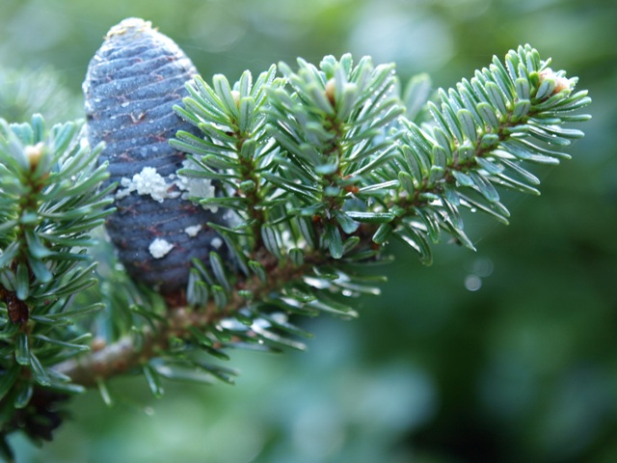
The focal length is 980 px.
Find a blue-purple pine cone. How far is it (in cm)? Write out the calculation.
Position in the image: (148, 155)
Endpoints: (123, 20), (172, 292)
Size in the image = sqrt((172 - 123)^2 + (292 - 20)^2) = 276 px
Real size ≈ 6.4 cm
Depth = focal length * real size / size in the image = 980 * 6.4 / 276 = 22.7 cm
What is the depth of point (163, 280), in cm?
24.0
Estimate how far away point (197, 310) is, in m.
0.250
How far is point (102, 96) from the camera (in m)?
0.226
